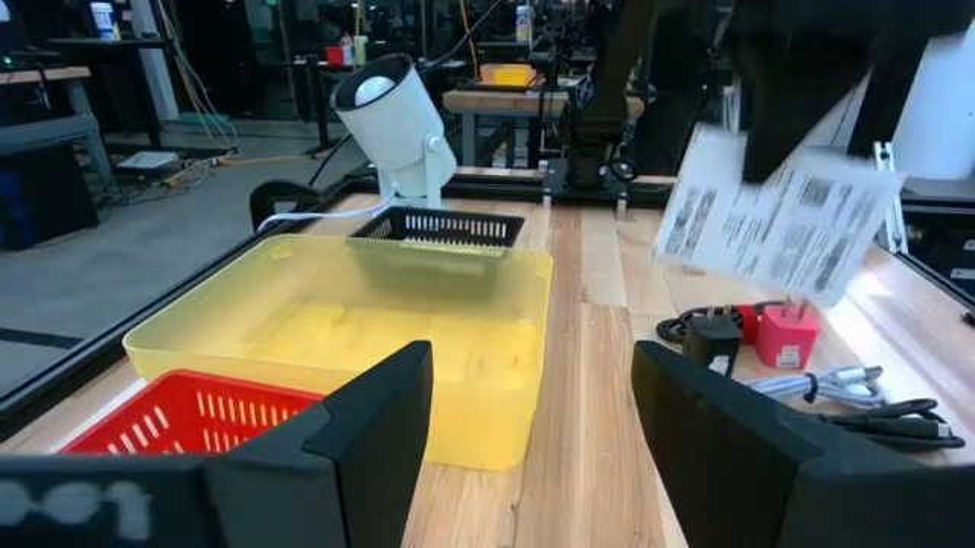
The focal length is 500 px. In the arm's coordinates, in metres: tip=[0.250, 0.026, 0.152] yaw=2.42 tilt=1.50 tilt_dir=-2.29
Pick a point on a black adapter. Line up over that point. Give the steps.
Black adapter: pixel (712, 340)
Going straight down, the gripper lands: below the picture
Offset right in the picture ≈ 0.150 m
Offset up in the picture ≈ 0.213 m
Picture right, in the arm's axes = (cos(yaw), sin(yaw)) = (cos(2.42), sin(2.42)) = (-0.751, 0.661)
Picture up, in the arm's axes = (-sin(yaw), cos(yaw)) = (-0.661, -0.751)
Move = offset right · picture right + offset up · picture up = 0.150 · (-0.751, 0.661) + 0.213 · (-0.661, -0.751) = (-0.253, -0.061) m
Target = tip + move = (0.250, 0.026) + (-0.253, -0.061) = (-0.003, -0.035) m
Distance to move = √((-0.253)² + (-0.061)²) = 0.260 m
Lined up already (within 0.02 m)? 0.260 ≥ 0.02, so no
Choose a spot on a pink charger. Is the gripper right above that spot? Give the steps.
Pink charger: pixel (789, 321)
Going straight down, the gripper lands: below the picture
Offset right in the picture ≈ 0.219 m
Offset up in the picture ≈ 0.238 m
Picture right, in the arm's axes = (cos(yaw), sin(yaw)) = (cos(2.42), sin(2.42)) = (-0.751, 0.661)
Picture up, in the arm's axes = (-sin(yaw), cos(yaw)) = (-0.661, -0.751)
Move = offset right · picture right + offset up · picture up = 0.219 · (-0.751, 0.661) + 0.238 · (-0.661, -0.751) = (-0.322, -0.034) m
Target = tip + move = (0.250, 0.026) + (-0.322, -0.034) = (-0.072, -0.008) m
Distance to move = √((-0.322)² + (-0.034)²) = 0.324 m
Lined up (within 0.02 m)? 0.324 ≥ 0.02, so no
